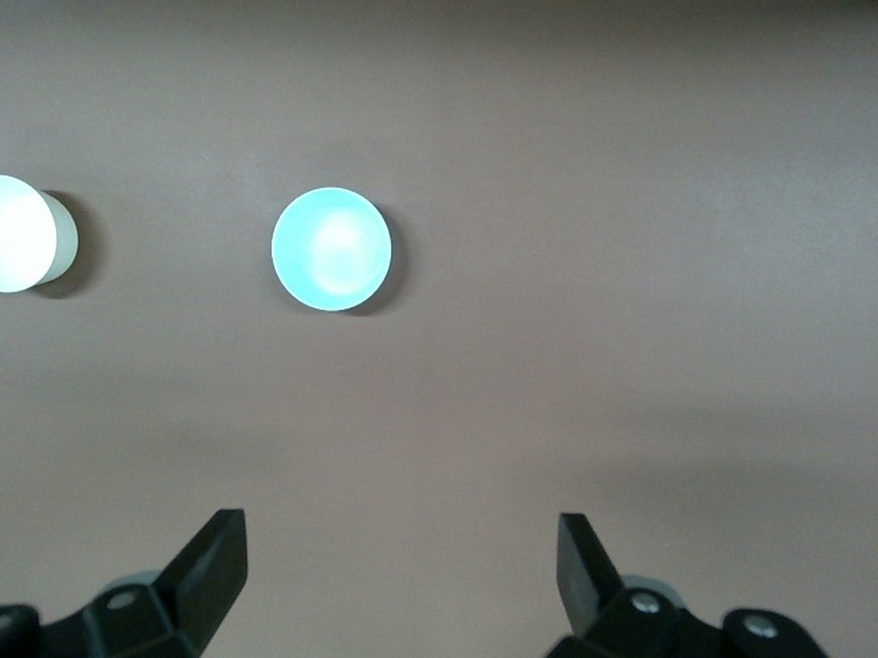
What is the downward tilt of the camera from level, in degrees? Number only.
83
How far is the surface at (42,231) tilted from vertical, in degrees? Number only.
84
